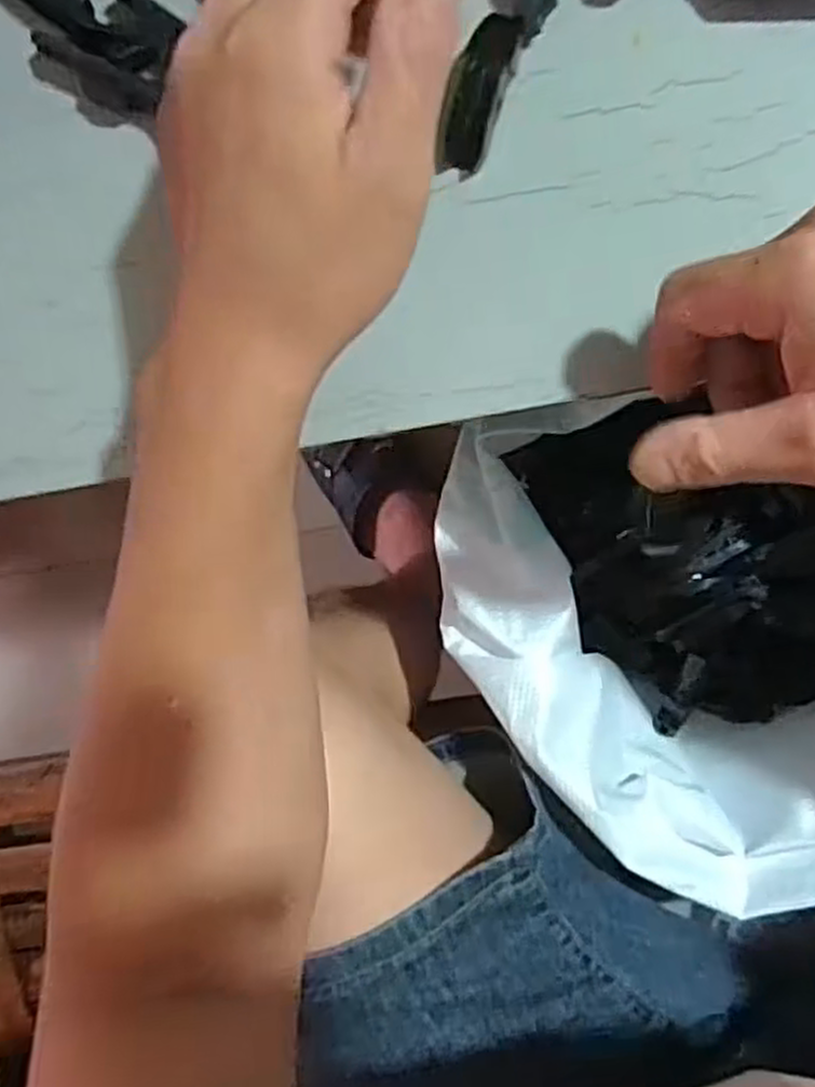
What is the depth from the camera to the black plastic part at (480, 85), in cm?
30.5
